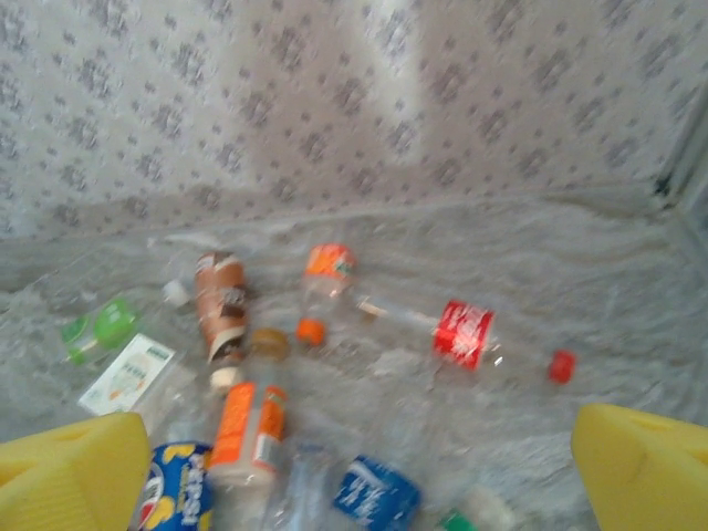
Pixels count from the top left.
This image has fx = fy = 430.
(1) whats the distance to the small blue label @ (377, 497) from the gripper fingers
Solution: 278 millimetres.
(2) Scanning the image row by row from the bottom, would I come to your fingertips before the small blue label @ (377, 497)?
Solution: No.
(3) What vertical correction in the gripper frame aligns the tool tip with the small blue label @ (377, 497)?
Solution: 231 millimetres down.
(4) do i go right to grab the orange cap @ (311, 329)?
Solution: No.
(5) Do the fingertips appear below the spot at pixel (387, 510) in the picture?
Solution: No.
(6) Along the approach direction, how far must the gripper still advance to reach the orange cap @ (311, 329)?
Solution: 329 millimetres.
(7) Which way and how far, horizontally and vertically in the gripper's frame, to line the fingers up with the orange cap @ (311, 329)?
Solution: 48 millimetres left, 192 millimetres down.
